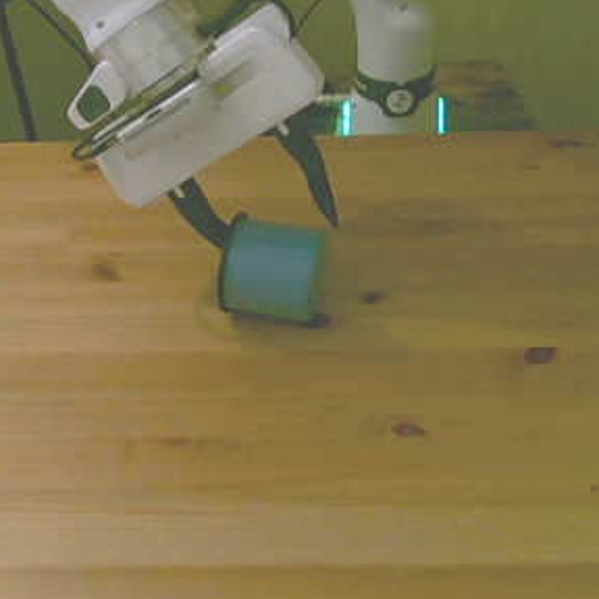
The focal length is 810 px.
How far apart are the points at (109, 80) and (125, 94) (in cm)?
1.7
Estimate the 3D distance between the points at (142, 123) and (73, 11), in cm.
10.4
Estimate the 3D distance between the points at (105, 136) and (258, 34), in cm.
15.6
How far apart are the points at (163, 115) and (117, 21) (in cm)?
8.7
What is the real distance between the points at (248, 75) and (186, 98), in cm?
5.6
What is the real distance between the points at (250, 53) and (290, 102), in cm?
4.9
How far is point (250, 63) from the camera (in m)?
0.625
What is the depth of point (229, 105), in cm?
63.9
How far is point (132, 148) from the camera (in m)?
0.675
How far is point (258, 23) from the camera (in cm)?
61.2
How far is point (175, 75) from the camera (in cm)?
62.9
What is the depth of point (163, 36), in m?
0.611
